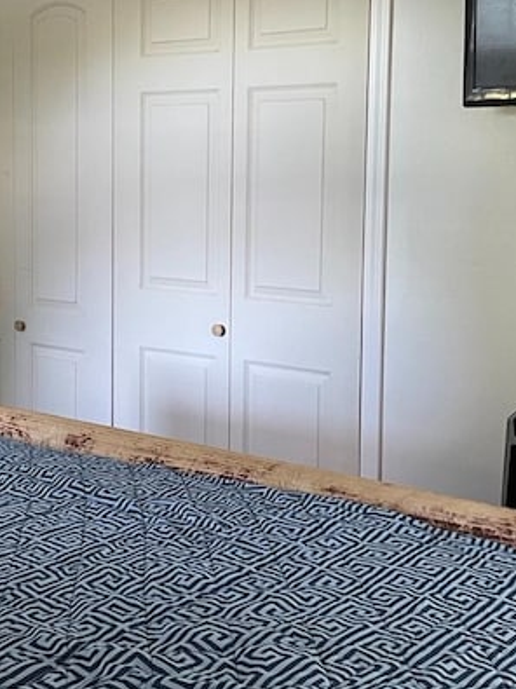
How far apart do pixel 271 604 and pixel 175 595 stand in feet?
0.38

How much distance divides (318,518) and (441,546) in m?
0.20

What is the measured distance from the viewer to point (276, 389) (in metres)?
3.14

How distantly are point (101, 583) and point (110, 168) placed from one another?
7.57ft

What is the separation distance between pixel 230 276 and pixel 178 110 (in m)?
0.55

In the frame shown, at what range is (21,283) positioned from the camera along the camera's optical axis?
371 cm

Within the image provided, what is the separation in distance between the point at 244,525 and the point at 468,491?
4.61ft

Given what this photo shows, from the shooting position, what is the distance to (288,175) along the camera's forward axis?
9.98 ft

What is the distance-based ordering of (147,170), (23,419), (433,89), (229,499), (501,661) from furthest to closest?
(147,170) > (433,89) > (23,419) > (229,499) > (501,661)

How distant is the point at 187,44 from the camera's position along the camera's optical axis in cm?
319

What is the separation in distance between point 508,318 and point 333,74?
33.2 inches

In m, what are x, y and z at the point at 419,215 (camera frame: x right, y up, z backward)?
(0.43, 0.34, -2.79)

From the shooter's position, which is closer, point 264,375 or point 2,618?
point 2,618

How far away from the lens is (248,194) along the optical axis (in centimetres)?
312

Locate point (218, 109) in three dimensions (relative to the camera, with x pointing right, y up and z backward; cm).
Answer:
(-12, 72, -315)

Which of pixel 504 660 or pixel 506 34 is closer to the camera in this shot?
pixel 504 660

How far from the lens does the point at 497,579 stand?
1.35m

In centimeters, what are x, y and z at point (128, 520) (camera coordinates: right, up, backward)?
(-19, -26, -155)

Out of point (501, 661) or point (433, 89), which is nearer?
point (501, 661)

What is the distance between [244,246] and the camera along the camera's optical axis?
3.16 m

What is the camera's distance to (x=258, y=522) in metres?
1.55

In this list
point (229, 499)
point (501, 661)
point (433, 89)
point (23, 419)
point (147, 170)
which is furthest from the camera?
point (147, 170)

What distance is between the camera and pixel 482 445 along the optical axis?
9.14ft
